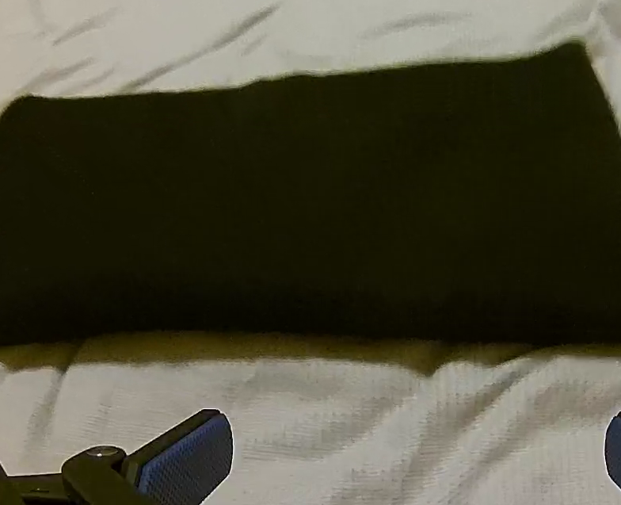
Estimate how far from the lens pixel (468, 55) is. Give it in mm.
The depth is 410 millimetres.
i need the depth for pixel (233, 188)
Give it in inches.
11.5 inches, roughly.
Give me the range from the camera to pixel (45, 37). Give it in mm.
The camera is 646 millimetres from pixel (45, 37).
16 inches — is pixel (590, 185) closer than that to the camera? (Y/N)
Y
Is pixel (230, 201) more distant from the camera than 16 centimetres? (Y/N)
Y
